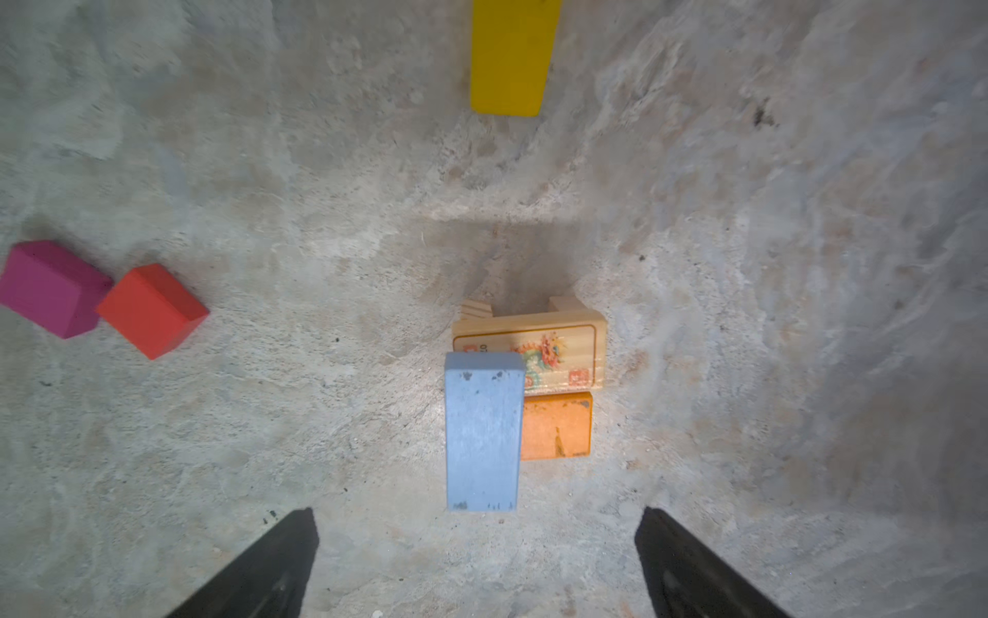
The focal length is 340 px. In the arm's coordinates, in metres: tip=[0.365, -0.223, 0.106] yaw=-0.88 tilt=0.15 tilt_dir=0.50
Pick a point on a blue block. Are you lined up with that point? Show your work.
Blue block: pixel (484, 430)
Going straight down, the gripper lands at: (470, 441)
Error right in the image ~ 0.005 m
Error up in the image ~ 0.005 m
Image right, in the arm's axes = (cos(yaw), sin(yaw)) = (cos(-0.88), sin(-0.88)) = (0.637, -0.771)
Image up, in the arm's axes = (-sin(yaw), cos(yaw)) = (0.771, 0.637)
Move = error right * image right + error up * image up = 0.005 * (0.637, -0.771) + 0.005 * (0.771, 0.637) = (0.007, -0.001) m
Goal = tip + move = (0.365, -0.223) + (0.007, -0.001) = (0.372, -0.224) m
Length of the move = sqrt(0.007**2 + (-0.001)**2) = 0.007 m
Lined up (within 0.02 m)? 0.007 < 0.02, so yes
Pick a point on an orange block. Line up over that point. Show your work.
Orange block: pixel (556, 425)
Going straight down, the gripper lands at: (470, 441)
Error right in the image ~ 0.037 m
Error up in the image ~ -0.004 m
Image right, in the arm's axes = (cos(yaw), sin(yaw)) = (cos(-0.88), sin(-0.88)) = (0.637, -0.771)
Image up, in the arm's axes = (-sin(yaw), cos(yaw)) = (0.771, 0.637)
Move = error right * image right + error up * image up = 0.037 * (0.637, -0.771) + (-0.004) * (0.771, 0.637) = (0.020, -0.031) m
Goal = tip + move = (0.365, -0.223) + (0.020, -0.031) = (0.385, -0.254) m
Length of the move = sqrt(0.020**2 + (-0.031)**2) = 0.037 m
Lined up before moving (within 0.02 m)? 0.037 >= 0.02, so no
